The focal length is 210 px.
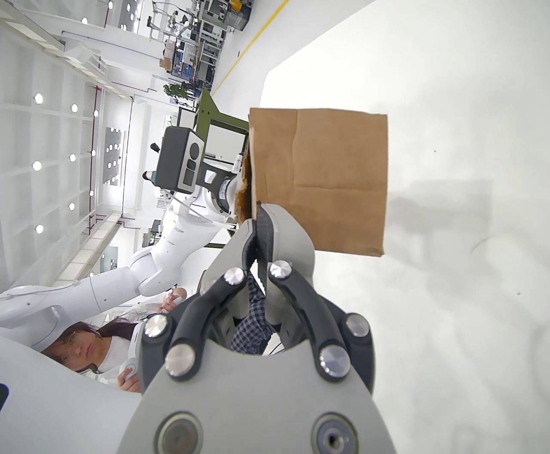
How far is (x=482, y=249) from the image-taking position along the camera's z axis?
16.1 centimetres

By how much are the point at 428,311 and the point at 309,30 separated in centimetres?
208.5

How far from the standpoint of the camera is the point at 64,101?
4367mm

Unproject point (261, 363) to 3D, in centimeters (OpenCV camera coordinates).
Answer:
(-0.2, 4.2, 5.7)

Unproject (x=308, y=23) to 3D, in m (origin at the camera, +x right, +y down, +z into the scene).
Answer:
(0.314, -1.577, 1.576)

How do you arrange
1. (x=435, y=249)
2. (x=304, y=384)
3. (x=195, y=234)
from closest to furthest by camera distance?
(x=304, y=384)
(x=435, y=249)
(x=195, y=234)

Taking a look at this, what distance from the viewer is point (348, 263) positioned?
29.6 cm

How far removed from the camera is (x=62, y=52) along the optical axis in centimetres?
337.6

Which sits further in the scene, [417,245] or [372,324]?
[372,324]

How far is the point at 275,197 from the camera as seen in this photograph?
0.13m

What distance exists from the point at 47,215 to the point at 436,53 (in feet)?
21.75

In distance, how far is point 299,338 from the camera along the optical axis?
2.94 inches

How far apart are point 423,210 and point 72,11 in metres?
6.76

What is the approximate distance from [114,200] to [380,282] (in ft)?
23.83

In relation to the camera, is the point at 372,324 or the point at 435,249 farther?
the point at 372,324

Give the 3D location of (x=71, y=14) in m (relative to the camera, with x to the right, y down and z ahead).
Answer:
(-4.012, -4.081, 3.509)

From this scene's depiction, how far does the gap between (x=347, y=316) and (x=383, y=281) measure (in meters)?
0.21

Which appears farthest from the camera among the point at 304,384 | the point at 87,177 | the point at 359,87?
the point at 87,177

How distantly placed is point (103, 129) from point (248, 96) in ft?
17.43

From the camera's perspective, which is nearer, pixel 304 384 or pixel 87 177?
pixel 304 384

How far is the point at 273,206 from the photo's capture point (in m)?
0.11

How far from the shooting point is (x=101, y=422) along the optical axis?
255 millimetres

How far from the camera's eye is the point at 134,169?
19.127 feet
